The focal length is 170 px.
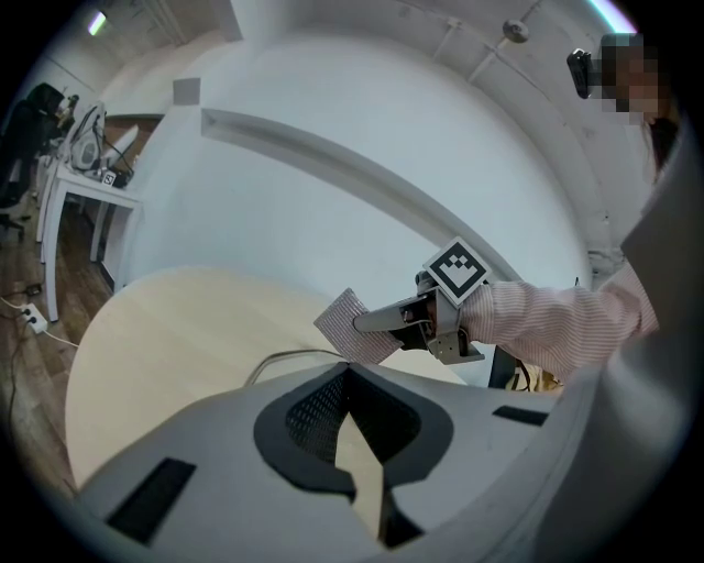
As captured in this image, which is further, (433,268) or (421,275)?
(421,275)

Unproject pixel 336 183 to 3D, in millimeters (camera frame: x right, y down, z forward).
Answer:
(-82, -550, 873)

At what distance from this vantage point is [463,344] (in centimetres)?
18.5

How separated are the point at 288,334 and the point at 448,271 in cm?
30.6

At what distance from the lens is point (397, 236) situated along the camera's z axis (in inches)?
36.84

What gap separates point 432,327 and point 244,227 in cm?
103.9

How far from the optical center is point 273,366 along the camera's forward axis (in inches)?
8.12

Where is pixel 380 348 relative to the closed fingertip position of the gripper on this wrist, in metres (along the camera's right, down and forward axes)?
(0.037, 0.052, 0.128)

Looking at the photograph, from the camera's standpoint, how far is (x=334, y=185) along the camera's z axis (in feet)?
2.868

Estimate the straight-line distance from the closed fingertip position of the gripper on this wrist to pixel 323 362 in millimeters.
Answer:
209

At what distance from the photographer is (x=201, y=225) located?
81.6cm

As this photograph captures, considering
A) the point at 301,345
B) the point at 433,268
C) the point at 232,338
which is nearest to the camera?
the point at 433,268

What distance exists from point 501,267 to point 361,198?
1.122m

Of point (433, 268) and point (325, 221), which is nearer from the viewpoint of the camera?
point (433, 268)

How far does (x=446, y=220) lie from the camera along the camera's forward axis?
2.955 ft

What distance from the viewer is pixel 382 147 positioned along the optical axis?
72.9 centimetres

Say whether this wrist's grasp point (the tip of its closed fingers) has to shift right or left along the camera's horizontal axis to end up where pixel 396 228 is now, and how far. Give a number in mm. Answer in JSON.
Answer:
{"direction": "right", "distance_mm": 263}

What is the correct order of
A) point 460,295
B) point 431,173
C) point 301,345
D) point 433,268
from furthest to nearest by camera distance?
point 431,173, point 301,345, point 433,268, point 460,295

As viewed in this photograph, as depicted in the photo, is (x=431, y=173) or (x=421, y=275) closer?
(x=421, y=275)

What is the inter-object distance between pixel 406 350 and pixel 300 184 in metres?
0.973

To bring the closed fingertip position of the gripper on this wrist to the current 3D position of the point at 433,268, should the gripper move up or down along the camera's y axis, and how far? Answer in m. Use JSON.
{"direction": "up", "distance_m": 0.065}

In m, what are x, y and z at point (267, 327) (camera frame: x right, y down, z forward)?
(-0.166, 0.098, 0.307)

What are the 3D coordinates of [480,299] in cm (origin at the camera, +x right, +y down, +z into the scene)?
(15.5, 2.5, 16.8)

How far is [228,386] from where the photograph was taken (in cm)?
13.9

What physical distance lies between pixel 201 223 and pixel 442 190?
145.4cm

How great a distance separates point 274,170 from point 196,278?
2.738ft

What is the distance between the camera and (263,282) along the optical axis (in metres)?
0.567
